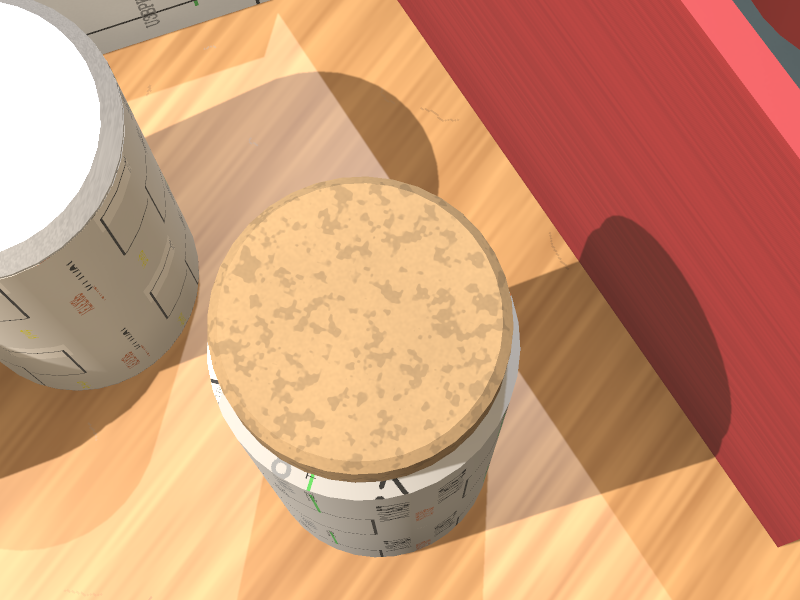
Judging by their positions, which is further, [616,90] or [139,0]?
[139,0]

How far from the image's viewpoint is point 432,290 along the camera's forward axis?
0.273 metres

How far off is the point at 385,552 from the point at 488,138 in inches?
5.01

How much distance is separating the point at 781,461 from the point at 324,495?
0.134 metres

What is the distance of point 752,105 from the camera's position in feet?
0.867

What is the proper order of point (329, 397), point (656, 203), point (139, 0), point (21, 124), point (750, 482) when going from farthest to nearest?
point (139, 0)
point (750, 482)
point (656, 203)
point (21, 124)
point (329, 397)

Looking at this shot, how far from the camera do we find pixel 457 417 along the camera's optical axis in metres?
0.267

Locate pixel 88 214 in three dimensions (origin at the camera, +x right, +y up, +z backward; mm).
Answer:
(-65, 18, -312)

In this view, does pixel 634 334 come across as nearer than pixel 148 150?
No

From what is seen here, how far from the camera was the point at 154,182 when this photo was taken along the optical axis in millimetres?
355

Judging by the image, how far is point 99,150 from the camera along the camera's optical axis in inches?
12.29

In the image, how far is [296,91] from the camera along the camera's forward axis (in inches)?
17.54

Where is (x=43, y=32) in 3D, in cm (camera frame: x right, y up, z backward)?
(-7.6, 5.7, -31.9)

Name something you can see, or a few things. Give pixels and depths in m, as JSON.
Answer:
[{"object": "jar", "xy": [365, 360], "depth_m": 0.270}]

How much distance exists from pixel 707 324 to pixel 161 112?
179 millimetres

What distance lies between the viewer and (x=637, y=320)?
41.0 centimetres

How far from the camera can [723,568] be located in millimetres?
409

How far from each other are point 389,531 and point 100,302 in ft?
0.284
